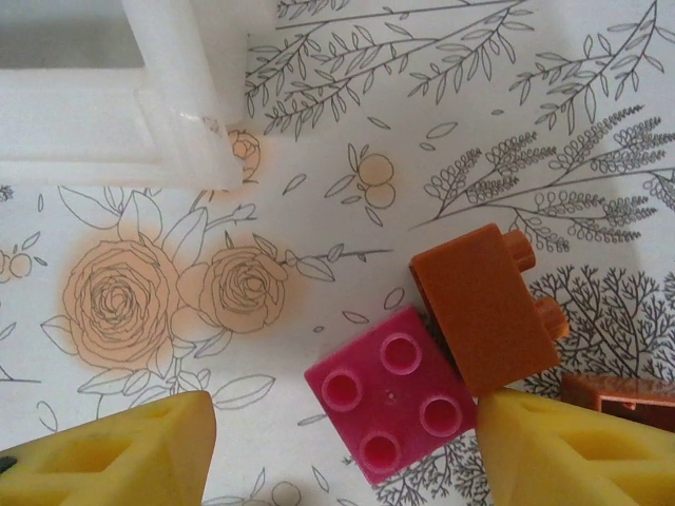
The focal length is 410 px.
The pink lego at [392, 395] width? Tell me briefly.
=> Around 3.0 cm across.
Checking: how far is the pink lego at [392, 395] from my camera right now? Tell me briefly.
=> 9.4 cm from the camera.
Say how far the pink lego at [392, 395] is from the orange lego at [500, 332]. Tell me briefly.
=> About 2.8 cm apart.
